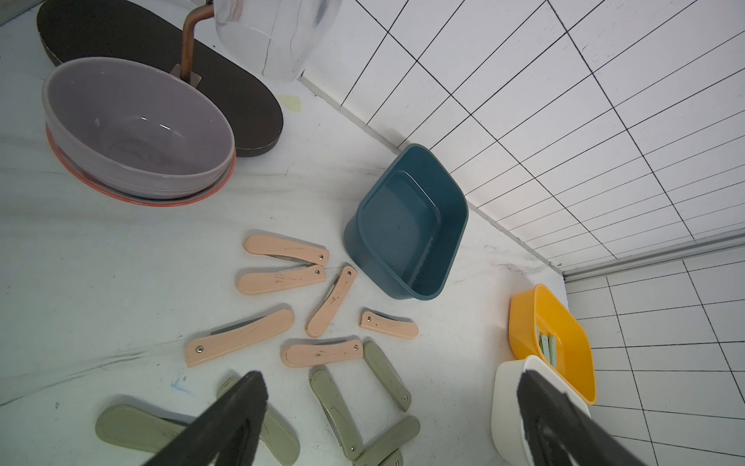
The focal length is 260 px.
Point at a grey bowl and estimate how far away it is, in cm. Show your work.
Position in the image: (132, 133)
Edge pixels: (106, 185), (163, 71)
Span in pixels = √((163 − 106)² + (185 − 71)²) = 127 px
True span ≈ 10.9 cm
Distance from the camera = focal length × true span / span in pixels = 260 × 10.9 / 127 = 22.3 cm
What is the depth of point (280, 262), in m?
0.31
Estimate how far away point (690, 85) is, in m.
0.39
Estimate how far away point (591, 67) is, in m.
0.39
